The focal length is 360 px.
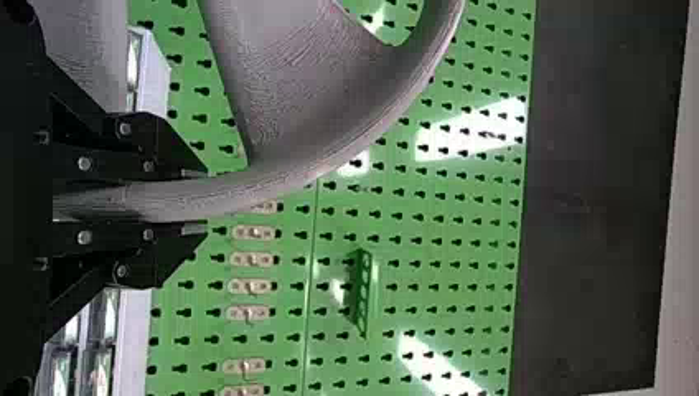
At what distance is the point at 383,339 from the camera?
0.732 meters

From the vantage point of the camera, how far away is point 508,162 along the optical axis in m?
0.817

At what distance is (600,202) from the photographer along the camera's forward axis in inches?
39.09

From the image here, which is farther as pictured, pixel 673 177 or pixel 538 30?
pixel 673 177

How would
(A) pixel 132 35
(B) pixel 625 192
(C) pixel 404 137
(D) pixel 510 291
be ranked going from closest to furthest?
(A) pixel 132 35 < (C) pixel 404 137 < (D) pixel 510 291 < (B) pixel 625 192

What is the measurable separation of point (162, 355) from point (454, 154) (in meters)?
0.685

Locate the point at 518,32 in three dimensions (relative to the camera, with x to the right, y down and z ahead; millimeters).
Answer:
(390, -395, 823)

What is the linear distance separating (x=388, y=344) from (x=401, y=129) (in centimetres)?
44.5

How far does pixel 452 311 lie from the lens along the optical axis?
0.787 m

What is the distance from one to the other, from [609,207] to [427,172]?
24.60 inches

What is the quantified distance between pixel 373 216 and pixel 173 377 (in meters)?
0.463

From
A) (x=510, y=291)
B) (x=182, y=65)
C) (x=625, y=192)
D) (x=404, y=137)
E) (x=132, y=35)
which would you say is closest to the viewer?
(x=132, y=35)

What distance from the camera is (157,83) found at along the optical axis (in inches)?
21.02

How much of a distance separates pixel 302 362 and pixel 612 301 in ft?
2.970

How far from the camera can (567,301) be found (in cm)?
96.4

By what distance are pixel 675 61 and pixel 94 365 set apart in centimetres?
157.0

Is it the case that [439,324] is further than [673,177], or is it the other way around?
[673,177]

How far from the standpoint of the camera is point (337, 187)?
70.0 centimetres

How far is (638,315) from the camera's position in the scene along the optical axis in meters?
1.040

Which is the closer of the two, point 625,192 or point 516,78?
point 516,78

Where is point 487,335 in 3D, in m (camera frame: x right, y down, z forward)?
(0.308, 0.304, 0.802)

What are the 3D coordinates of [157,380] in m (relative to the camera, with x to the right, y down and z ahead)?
(-0.336, 0.310, 0.610)

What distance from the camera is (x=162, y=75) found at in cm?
55.6
